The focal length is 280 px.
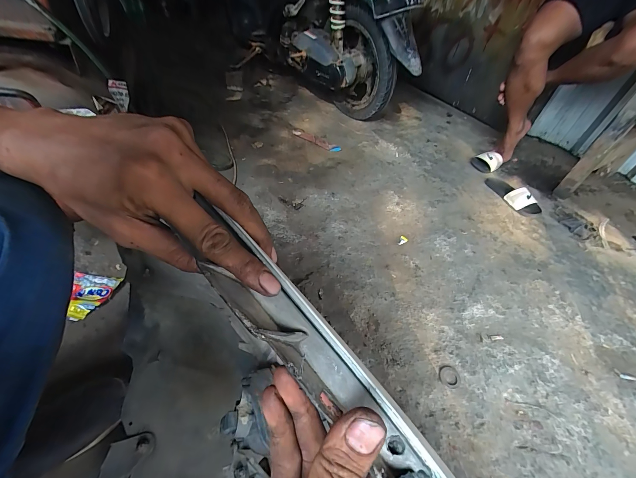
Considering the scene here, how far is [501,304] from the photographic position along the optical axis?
76.1 cm

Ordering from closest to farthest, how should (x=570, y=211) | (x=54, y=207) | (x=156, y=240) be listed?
(x=156, y=240) → (x=54, y=207) → (x=570, y=211)

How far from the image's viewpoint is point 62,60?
558 millimetres

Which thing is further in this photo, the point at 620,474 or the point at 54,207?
the point at 620,474

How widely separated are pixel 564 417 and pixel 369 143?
117.6 cm

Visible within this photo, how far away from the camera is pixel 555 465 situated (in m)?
0.510

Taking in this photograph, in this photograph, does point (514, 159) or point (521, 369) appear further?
point (514, 159)

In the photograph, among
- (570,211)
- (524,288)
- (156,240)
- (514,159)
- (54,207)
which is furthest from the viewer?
(514,159)

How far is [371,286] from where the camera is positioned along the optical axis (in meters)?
0.761

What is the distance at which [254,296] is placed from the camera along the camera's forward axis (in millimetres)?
180

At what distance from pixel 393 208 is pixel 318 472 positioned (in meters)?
0.978

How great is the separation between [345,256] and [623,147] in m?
1.272

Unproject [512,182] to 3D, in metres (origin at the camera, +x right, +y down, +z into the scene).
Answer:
(0.847, -0.246, 1.218)

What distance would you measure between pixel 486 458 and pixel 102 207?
27.26 inches

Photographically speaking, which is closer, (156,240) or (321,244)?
(156,240)

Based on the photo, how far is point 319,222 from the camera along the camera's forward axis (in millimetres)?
943

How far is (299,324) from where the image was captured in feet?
0.573

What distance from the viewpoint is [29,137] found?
0.170 metres

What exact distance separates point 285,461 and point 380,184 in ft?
3.547

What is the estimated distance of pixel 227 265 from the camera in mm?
168

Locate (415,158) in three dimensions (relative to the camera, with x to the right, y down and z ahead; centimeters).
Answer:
(44.7, -36.9, 128.7)

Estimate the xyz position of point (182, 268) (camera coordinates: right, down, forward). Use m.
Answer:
(-0.088, 0.019, 0.182)

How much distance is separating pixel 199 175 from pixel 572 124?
75.08 inches
